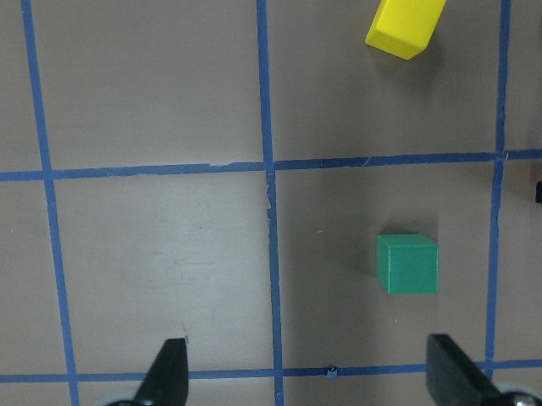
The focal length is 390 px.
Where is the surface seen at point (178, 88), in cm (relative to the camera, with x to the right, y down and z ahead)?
(-9.8, -12.1, 40.7)

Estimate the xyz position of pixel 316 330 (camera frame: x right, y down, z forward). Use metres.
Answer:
(0.049, 0.143, 0.445)

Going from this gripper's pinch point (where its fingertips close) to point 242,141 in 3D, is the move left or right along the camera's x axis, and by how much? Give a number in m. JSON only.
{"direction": "left", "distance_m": 0.045}

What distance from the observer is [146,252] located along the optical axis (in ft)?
1.427

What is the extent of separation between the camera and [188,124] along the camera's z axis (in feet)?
1.355

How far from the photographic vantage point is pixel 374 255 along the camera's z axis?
0.431 meters

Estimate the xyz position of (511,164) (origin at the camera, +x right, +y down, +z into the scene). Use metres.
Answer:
(0.251, -0.042, 0.414)

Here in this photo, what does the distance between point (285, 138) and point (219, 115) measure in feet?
0.240

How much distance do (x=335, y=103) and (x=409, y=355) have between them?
0.295m

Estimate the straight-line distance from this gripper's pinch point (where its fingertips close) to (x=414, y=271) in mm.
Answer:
253

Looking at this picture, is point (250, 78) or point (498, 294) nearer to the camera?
point (250, 78)

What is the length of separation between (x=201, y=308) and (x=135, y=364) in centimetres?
10.5

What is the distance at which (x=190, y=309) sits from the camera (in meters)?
0.444

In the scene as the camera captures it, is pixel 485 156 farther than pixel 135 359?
No

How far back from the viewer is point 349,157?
1.363 feet

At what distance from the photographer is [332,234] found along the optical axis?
1.405ft

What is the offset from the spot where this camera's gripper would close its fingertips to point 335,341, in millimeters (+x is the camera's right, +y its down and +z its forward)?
(59, 98, 287)

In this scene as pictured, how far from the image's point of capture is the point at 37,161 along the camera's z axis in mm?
421

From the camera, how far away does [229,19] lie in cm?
39.6

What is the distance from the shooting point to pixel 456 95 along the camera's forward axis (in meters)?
0.404

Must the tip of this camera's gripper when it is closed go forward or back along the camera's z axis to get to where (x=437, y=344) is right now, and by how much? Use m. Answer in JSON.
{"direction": "back", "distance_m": 0.025}

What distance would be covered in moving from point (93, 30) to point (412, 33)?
0.312 metres

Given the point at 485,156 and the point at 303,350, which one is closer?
the point at 485,156

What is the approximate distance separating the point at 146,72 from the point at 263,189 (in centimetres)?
17.1

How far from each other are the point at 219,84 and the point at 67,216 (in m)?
0.221
